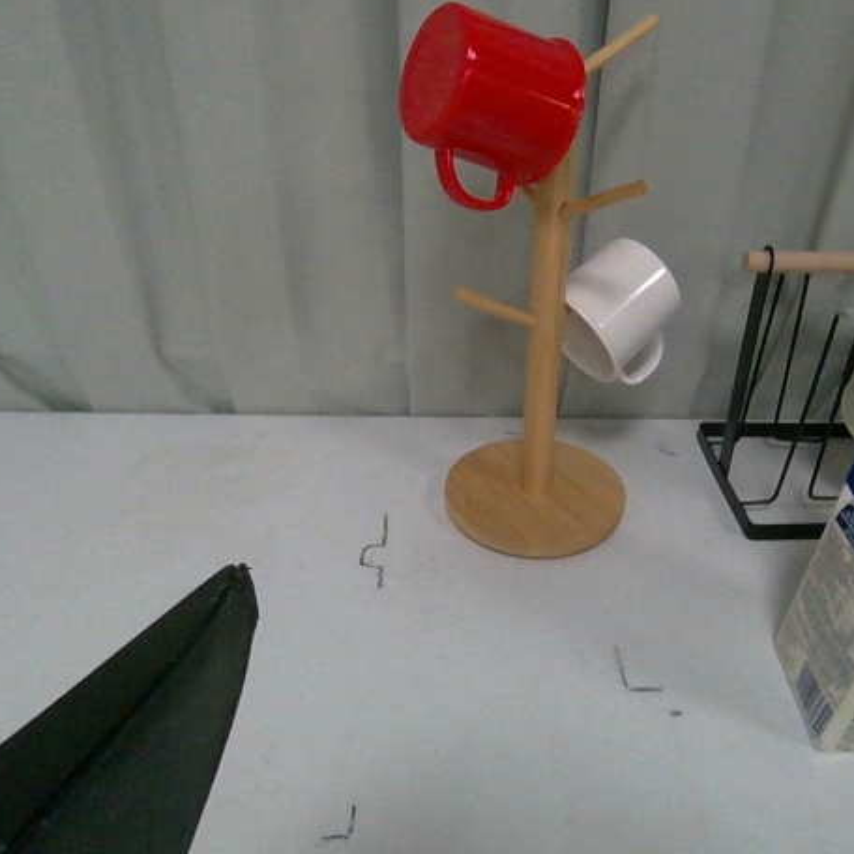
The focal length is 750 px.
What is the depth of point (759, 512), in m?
0.521
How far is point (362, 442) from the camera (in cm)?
59.4
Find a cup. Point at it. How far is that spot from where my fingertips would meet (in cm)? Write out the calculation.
Where the fingertips would meet: pixel (545, 573), depth ≈ 10.2 cm
Cup: pixel (622, 293), depth ≈ 46.0 cm
Forward = object depth − fingertip depth = 46.0 − 10.2 = 35.8 cm
Right of the fingertips ≈ 7.9 cm
Down from the fingertips ≈ -9.7 cm
Straight-line distance = √(forward² + right² + down²) = √(35.8² + 7.9² + (-9.7)²) = 37.9 cm
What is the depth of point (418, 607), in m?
0.446
